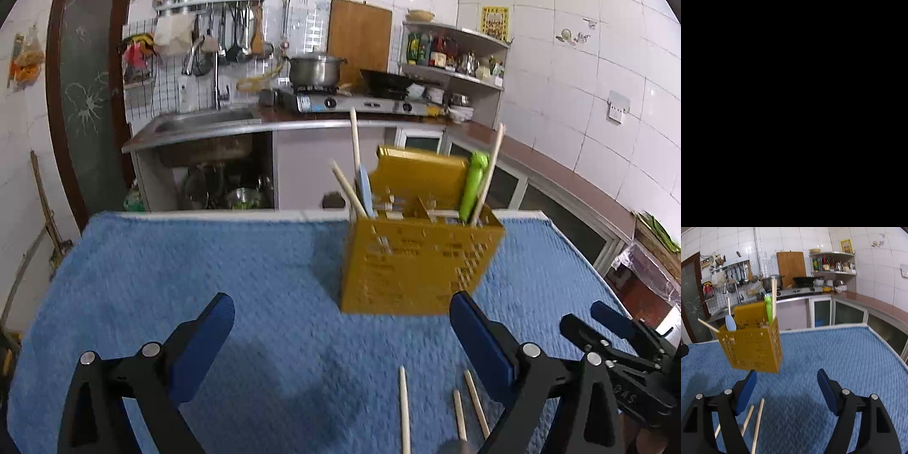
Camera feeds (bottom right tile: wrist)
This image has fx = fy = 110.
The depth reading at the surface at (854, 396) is 66 mm.
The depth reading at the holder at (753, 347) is 232 mm.
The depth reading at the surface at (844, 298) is 1018 mm.
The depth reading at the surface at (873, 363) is 259 mm.
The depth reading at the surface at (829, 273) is 1583 mm.
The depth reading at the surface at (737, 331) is 212 mm.
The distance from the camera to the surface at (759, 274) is 1288 mm.
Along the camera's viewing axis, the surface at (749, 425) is 149 mm out.
